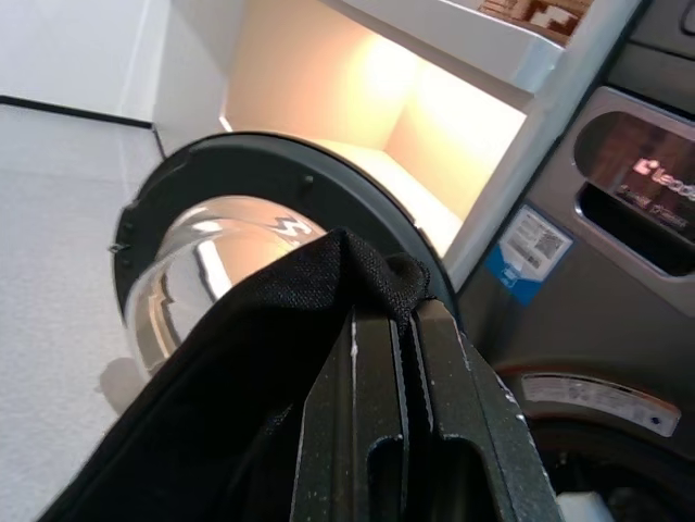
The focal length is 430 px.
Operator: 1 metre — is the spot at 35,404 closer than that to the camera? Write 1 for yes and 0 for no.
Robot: 1
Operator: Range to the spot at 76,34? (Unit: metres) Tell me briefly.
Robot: From the lens, the spot at 76,34 is about 1.316 metres away.
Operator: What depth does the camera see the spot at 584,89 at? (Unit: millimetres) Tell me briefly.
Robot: The spot at 584,89 lies at roughly 337 millimetres from the camera.
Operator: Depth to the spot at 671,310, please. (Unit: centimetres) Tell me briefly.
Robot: The distance from the camera to the spot at 671,310 is 29.1 centimetres.
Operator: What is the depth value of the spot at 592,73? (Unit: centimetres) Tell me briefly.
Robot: The spot at 592,73 has a depth from the camera of 33.1 centimetres.
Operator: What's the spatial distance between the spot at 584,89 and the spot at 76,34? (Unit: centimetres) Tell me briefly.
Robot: Straight-line distance, the spot at 584,89 to the spot at 76,34: 153.2 centimetres.
